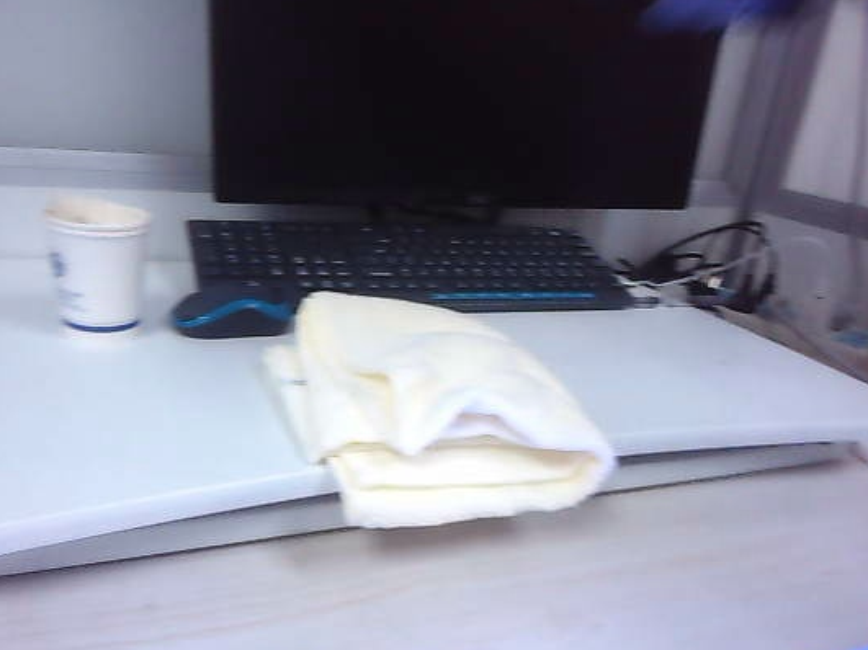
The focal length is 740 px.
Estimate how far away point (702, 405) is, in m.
0.550
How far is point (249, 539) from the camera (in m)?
0.428
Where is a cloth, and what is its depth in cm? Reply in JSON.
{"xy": [437, 423], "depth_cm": 40.2}
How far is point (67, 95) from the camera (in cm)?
69.9
